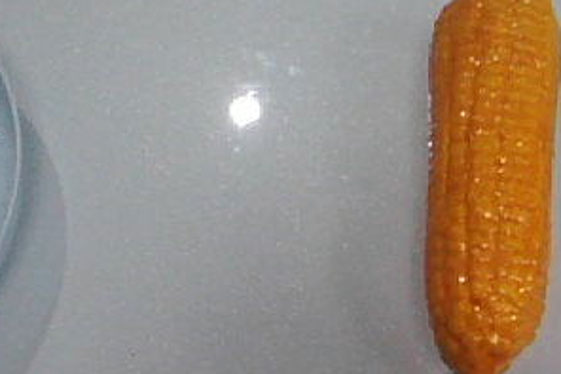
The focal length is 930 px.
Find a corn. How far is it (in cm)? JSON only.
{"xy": [497, 44], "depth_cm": 29.4}
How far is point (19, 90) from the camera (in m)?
0.351
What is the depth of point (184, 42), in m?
0.355
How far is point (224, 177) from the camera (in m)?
0.334
